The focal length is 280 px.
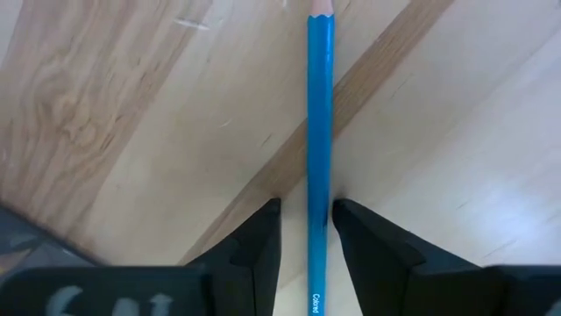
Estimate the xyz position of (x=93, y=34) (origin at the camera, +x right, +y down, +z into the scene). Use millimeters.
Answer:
(-56, -37, 82)

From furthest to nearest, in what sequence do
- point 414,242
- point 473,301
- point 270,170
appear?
point 270,170
point 414,242
point 473,301

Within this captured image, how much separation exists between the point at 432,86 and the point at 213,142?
6.8cm

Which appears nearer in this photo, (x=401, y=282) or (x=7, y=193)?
(x=401, y=282)

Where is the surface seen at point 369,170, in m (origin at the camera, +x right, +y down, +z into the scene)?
(0.028, 0.003, 0.091)

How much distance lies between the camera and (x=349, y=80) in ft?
0.268

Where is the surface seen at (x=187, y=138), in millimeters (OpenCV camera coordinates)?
(-31, -8, 93)

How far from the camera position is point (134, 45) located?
8.2 cm

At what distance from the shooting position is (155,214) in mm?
106

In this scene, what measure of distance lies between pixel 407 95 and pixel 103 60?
3.56 inches

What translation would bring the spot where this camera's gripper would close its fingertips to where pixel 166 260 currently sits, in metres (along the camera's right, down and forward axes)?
(-0.058, 0.021, 0.005)

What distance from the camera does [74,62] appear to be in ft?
0.282

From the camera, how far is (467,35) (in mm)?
74

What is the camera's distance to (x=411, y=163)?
0.292 ft

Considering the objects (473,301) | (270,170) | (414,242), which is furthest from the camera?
(270,170)

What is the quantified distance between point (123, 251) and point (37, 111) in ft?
0.196

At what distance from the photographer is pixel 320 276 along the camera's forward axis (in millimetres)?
108

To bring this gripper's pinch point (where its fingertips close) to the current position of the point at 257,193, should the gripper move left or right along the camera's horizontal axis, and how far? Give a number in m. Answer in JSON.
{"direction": "left", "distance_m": 0.019}

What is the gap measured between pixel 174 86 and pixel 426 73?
2.88 inches

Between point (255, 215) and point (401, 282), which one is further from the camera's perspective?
point (255, 215)

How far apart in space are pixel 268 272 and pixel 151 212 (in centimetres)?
5.7

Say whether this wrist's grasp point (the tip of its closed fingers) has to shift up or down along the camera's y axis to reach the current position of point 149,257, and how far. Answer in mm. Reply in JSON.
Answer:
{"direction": "down", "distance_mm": 20}

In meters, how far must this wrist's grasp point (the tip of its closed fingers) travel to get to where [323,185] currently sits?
0.020

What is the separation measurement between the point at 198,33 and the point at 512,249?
125mm

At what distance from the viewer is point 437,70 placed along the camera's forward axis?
0.256 ft

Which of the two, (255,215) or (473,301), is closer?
(473,301)

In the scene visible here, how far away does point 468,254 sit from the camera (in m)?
0.101
